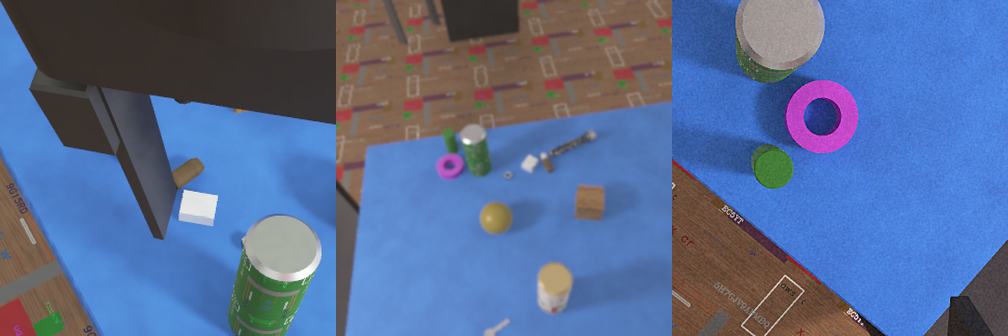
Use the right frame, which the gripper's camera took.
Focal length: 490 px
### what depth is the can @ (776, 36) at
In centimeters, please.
Approximately 28 centimeters.

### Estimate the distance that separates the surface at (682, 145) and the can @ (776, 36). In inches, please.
About 7 inches.

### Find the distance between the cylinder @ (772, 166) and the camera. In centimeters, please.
The camera is 36 centimeters from the cylinder @ (772, 166).

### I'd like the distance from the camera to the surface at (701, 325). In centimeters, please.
Maybe 114 centimeters.

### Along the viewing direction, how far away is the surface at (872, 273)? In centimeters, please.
Around 45 centimeters.

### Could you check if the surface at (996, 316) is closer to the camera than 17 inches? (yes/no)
No

